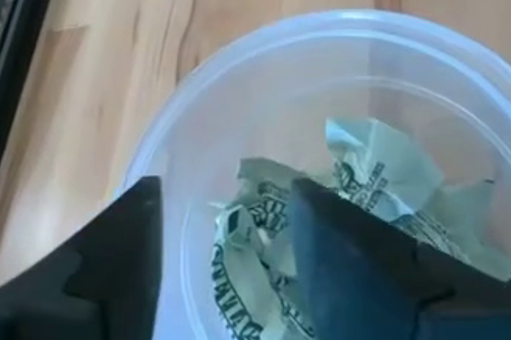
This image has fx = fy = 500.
In the pointing direction, the distance still to close between the jaws and the plastic cup is 0.025 m.
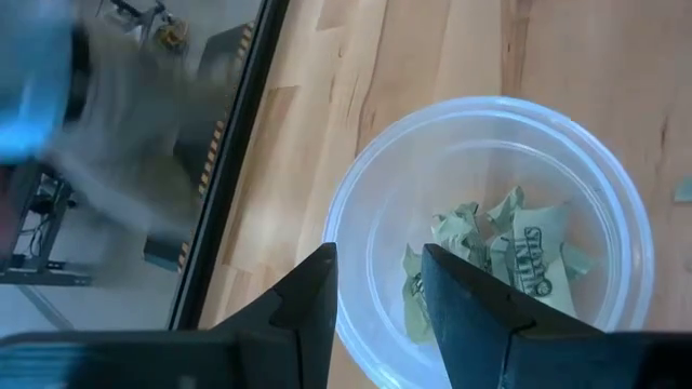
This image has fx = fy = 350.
In the pointing direction, the distance still to close between the jaws and the translucent round cup is 0.044 m.
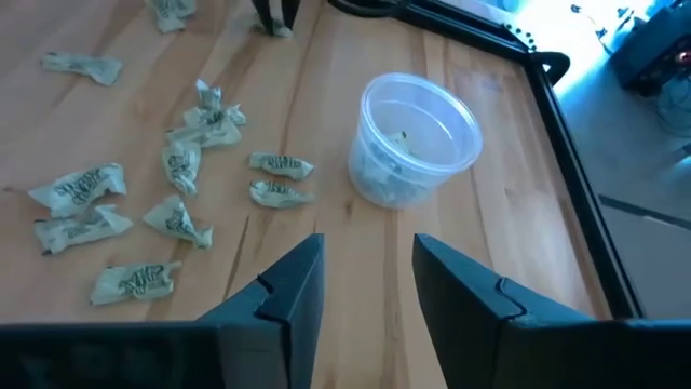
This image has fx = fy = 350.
In the pointing direction, the distance still to close between the jaws and the translucent cup is 0.244 m.
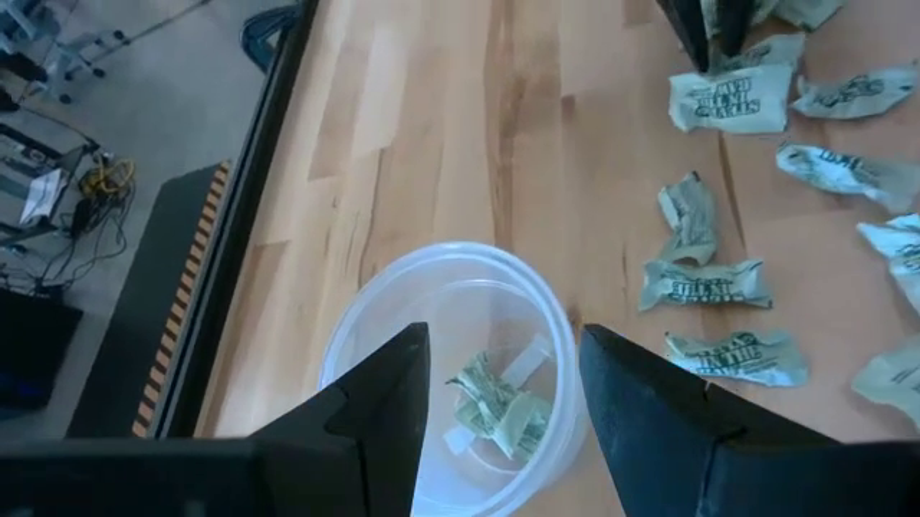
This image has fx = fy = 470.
In the pointing direction, the distance still to close between the jaws and the translucent round cup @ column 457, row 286 is 0.087 m.
